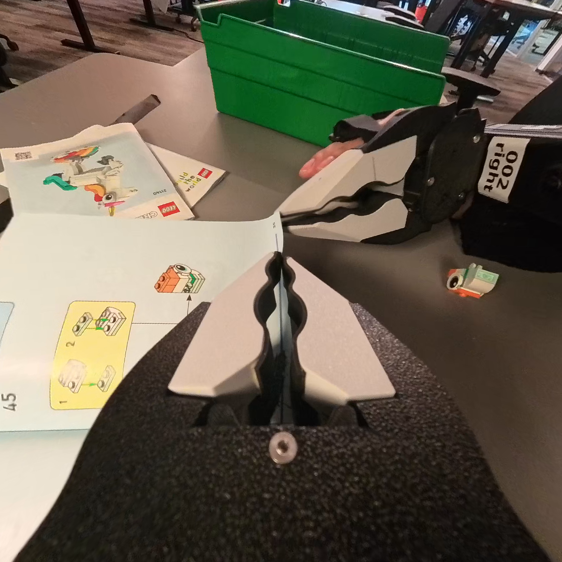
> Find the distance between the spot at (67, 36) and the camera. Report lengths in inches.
99.1 in.
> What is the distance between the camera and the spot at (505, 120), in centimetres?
265.7 cm.
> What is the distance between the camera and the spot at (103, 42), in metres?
2.525 m.
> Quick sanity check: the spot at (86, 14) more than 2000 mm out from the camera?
Yes.
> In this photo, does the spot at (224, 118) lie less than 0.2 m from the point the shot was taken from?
No.
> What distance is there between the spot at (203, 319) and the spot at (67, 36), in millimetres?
4172 mm.
